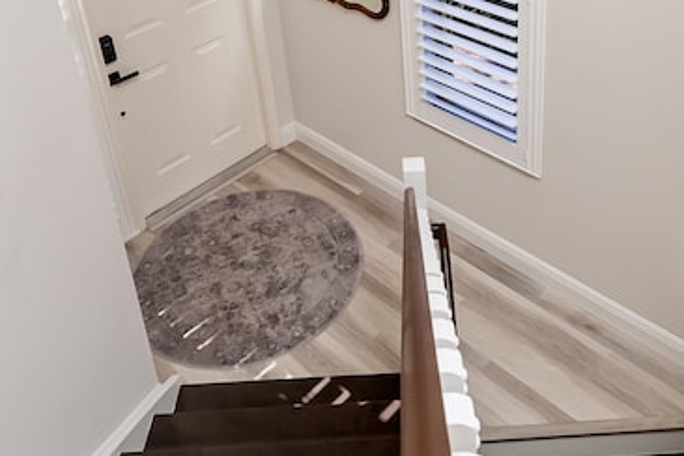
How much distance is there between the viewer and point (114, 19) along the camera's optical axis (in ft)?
13.7

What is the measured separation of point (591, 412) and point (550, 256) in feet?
2.67

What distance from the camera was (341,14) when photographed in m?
4.33

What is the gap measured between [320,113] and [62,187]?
2577mm

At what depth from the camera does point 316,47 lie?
4.64 metres

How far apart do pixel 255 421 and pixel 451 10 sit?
1.91m

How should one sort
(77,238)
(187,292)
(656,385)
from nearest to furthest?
(77,238) < (656,385) < (187,292)

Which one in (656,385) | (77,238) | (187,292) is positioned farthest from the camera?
(187,292)

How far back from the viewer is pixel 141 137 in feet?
14.8

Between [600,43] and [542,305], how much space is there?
4.07ft

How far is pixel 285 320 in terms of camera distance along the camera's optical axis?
3976 millimetres

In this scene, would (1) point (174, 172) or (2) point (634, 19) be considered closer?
(2) point (634, 19)

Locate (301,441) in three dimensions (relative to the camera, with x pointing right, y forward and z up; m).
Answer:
(-0.12, 2.61, -0.65)

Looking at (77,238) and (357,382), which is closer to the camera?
(77,238)

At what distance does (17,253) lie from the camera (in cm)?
235

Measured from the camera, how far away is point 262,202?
4.77 m

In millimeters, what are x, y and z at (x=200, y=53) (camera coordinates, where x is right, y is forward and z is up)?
(-747, 4612, 928)

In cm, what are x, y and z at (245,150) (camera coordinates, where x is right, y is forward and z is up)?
(-56, 509, 46)

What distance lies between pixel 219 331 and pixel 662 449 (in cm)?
195

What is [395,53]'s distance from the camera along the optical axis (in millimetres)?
4117

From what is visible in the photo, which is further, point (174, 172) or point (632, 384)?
point (174, 172)

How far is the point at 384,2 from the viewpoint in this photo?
3.99 meters

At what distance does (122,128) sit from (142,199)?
1.40 feet
